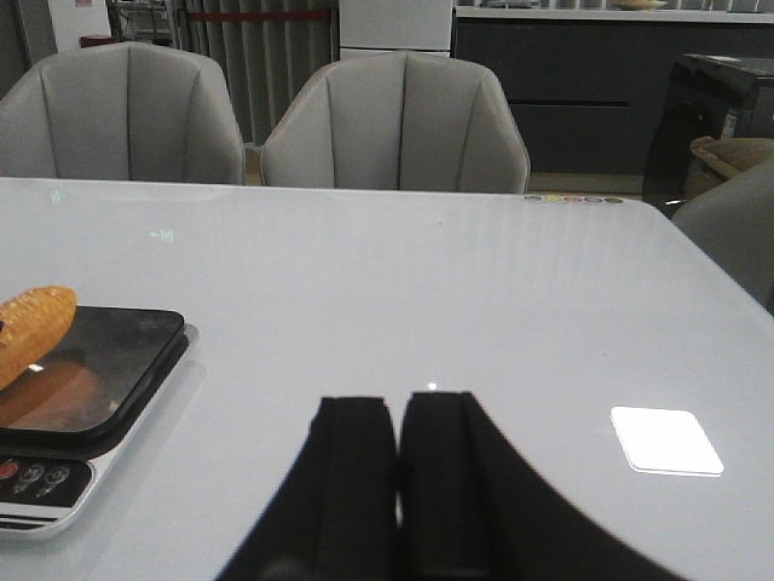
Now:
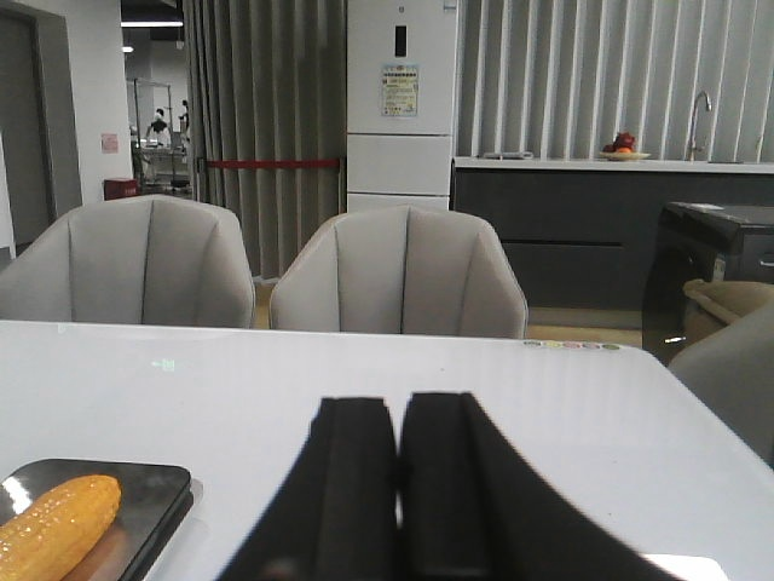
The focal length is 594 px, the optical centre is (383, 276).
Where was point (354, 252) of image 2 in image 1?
[348, 105]
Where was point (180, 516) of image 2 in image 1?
[175, 358]
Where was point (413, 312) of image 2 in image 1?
[410, 167]
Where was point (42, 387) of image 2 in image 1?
[28, 240]
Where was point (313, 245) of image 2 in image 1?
[304, 96]
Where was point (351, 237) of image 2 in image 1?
[344, 87]
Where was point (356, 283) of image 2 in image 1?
[350, 139]
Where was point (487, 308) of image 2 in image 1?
[488, 163]
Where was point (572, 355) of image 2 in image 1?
[574, 208]
